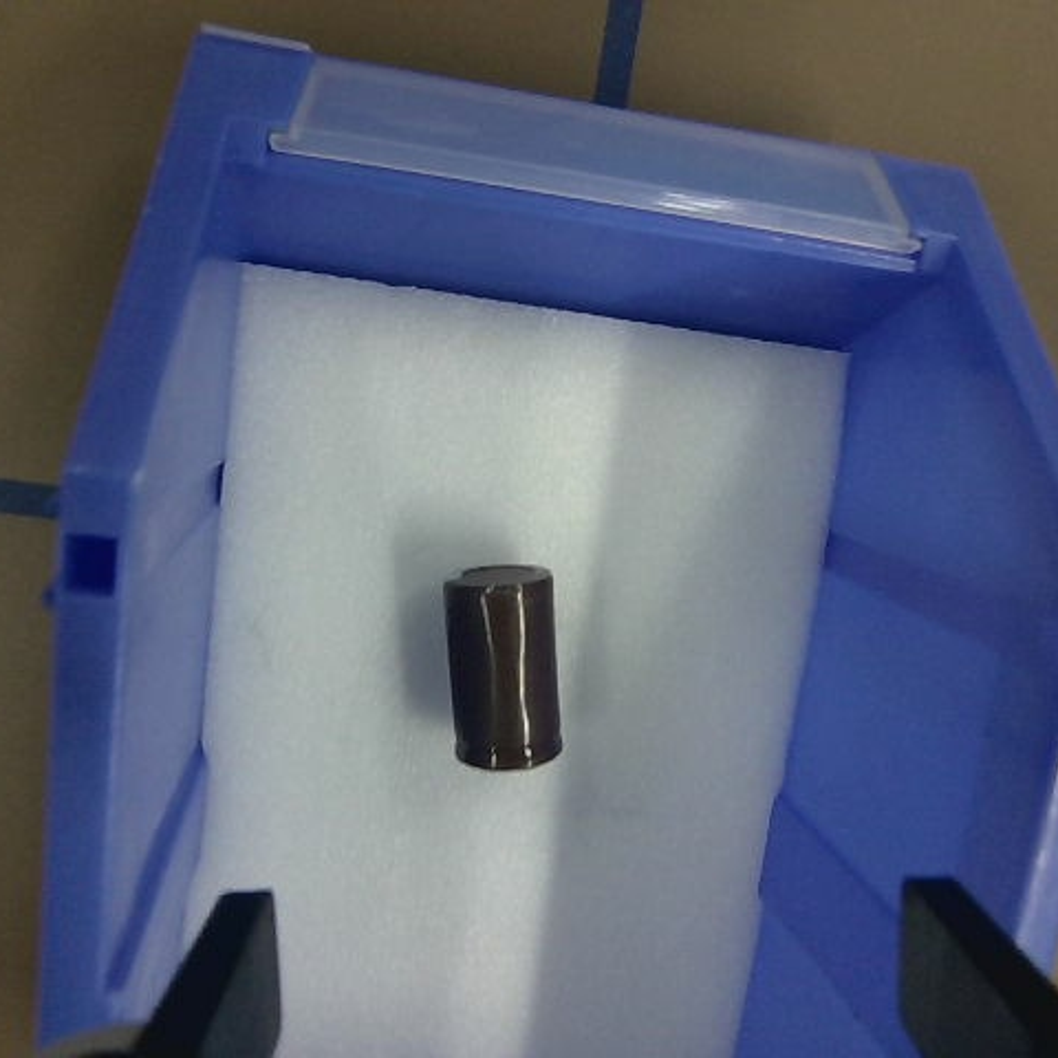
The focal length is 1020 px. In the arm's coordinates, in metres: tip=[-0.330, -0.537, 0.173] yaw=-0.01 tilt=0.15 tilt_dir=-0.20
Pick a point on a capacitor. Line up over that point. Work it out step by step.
Capacitor: pixel (501, 664)
Going straight down, the gripper lands at: (489, 696)
Gap right in the picture ~ 0.004 m
Gap up in the picture ~ 0.009 m
Picture right, in the arm's axes = (cos(yaw), sin(yaw)) = (cos(-0.01), sin(-0.01)) = (1.000, -0.010)
Picture up, in the arm's axes = (-sin(yaw), cos(yaw)) = (0.010, 1.000)
Move = gap right * picture right + gap up * picture up = 0.004 * (1.000, -0.010) + 0.009 * (0.010, 1.000) = (0.004, 0.009) m
Target = tip + move = (-0.330, -0.537) + (0.004, 0.009) = (-0.326, -0.528) m
Distance to move = sqrt(0.004**2 + 0.009**2) = 0.010 m
Lined up before the move (within 0.02 m)? 0.010 < 0.02, so yes
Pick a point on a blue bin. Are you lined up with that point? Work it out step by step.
Blue bin: pixel (940, 552)
Going straight down, the gripper lands at: (489, 696)
Gap right in the picture ~ 0.113 m
Gap up in the picture ~ 0.039 m
Picture right, in the arm's axes = (cos(yaw), sin(yaw)) = (cos(-0.01), sin(-0.01)) = (1.000, -0.010)
Picture up, in the arm's axes = (-sin(yaw), cos(yaw)) = (0.010, 1.000)
Move = gap right * picture right + gap up * picture up = 0.113 * (1.000, -0.010) + 0.039 * (0.010, 1.000) = (0.113, 0.038) m
Target = tip + move = (-0.330, -0.537) + (0.113, 0.038) = (-0.217, -0.499) m
Distance to move = sqrt(0.113**2 + 0.038**2) = 0.119 m
Lined up (within 0.02 m)? 0.119 >= 0.02, so no
